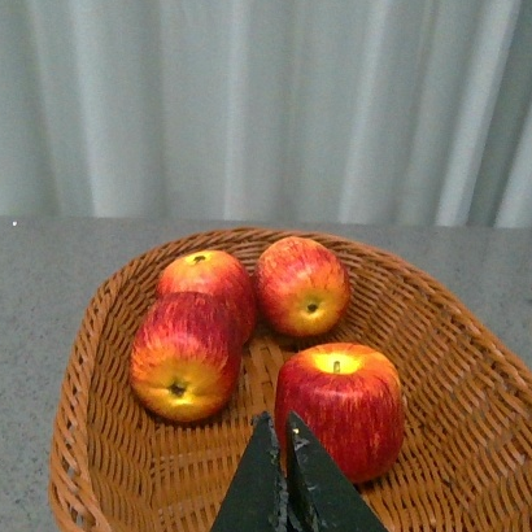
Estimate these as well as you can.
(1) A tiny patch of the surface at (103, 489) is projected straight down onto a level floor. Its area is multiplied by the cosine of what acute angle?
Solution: 62°
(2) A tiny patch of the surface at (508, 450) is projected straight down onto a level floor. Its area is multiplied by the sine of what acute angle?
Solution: 29°
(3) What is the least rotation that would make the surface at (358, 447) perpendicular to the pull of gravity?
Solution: 81°
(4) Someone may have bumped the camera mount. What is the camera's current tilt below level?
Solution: 26°
